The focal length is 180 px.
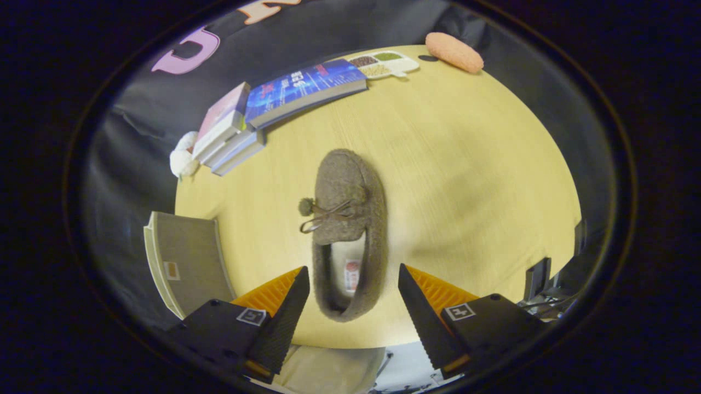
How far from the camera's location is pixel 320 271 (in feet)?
0.652

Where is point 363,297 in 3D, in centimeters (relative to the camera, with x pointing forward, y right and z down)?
(17.3, 0.9, 11.9)

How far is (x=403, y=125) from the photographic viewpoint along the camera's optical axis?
272mm

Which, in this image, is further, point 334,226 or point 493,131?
point 493,131

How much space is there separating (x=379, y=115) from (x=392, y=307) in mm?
368

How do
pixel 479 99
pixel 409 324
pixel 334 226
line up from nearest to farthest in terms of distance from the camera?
pixel 334 226 → pixel 409 324 → pixel 479 99

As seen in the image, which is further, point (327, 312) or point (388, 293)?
point (388, 293)

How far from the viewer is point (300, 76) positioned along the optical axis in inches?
11.83

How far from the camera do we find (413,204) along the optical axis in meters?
0.244

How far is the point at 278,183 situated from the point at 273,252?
14.5 centimetres

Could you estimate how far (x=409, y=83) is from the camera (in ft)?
0.943

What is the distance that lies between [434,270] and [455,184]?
14.6 centimetres

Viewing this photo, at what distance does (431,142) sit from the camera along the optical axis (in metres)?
0.254

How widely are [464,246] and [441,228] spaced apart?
4.9cm

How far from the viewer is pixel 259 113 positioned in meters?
0.277

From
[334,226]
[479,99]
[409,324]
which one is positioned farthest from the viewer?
[479,99]

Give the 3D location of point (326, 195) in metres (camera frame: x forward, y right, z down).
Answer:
(0.199, -0.032, -0.011)

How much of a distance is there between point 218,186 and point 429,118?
505 mm

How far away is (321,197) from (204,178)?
0.469 metres

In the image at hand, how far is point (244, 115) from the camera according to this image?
11.58 inches

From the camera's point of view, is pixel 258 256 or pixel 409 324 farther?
pixel 258 256

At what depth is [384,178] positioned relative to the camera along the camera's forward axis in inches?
10.29

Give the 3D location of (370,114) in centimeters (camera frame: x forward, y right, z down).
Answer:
(29.1, 2.8, -18.9)
